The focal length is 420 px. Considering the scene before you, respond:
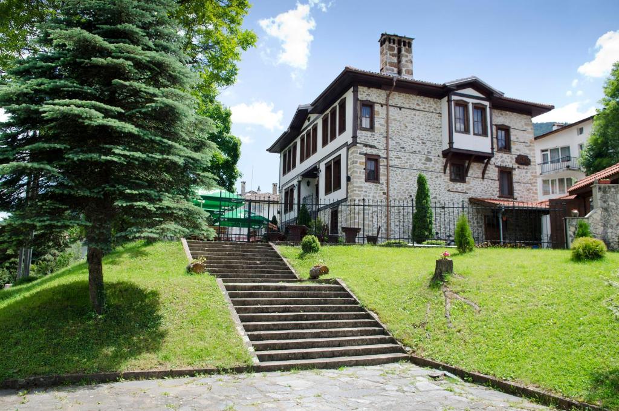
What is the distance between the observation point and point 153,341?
7133 mm

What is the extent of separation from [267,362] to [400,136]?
15651mm

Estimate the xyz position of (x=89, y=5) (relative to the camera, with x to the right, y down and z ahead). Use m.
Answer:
(-4.20, -3.82, 8.05)

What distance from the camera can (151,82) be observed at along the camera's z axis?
875 centimetres

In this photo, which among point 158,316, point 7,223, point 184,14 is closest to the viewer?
point 7,223

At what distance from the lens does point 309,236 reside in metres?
14.4

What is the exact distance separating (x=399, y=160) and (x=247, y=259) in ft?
33.3

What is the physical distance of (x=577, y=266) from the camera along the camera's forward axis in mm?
10273

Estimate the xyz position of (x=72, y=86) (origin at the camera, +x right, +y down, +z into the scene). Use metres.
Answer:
(-4.25, -2.12, 7.53)

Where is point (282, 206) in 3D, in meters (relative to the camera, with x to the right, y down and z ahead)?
(-1.96, 0.09, 30.66)

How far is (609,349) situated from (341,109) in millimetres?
16762

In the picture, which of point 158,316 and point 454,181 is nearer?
point 158,316

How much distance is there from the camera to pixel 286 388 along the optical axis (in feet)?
19.5

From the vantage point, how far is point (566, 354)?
6.36m

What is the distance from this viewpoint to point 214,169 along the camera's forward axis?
3241 centimetres

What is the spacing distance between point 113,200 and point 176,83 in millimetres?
2819

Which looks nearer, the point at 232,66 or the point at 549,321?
the point at 549,321

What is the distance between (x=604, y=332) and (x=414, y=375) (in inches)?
121

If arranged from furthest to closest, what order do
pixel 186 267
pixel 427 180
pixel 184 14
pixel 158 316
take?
pixel 427 180, pixel 184 14, pixel 186 267, pixel 158 316

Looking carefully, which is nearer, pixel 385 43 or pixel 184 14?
pixel 184 14

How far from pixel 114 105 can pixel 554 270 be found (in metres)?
10.4

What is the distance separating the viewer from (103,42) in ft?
25.4

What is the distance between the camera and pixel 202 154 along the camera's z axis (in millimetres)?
8586
